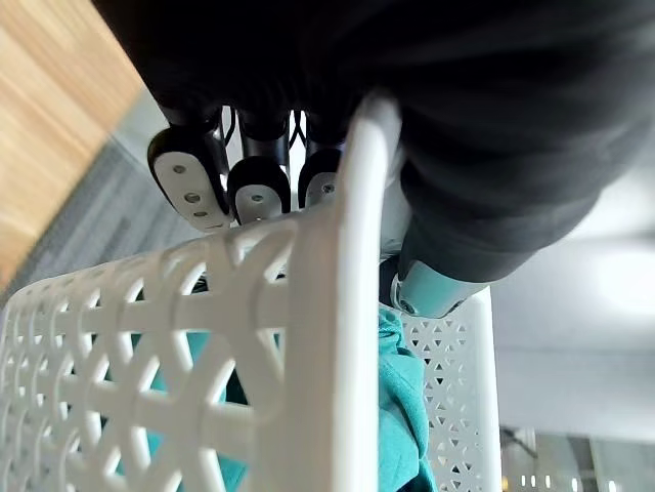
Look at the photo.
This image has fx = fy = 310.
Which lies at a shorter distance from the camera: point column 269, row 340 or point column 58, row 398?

point column 269, row 340

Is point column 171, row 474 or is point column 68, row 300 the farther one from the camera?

point column 68, row 300

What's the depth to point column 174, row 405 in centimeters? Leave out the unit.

8.0

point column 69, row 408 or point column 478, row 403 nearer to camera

point column 69, row 408

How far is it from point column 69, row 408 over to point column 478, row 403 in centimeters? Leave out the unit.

22.9

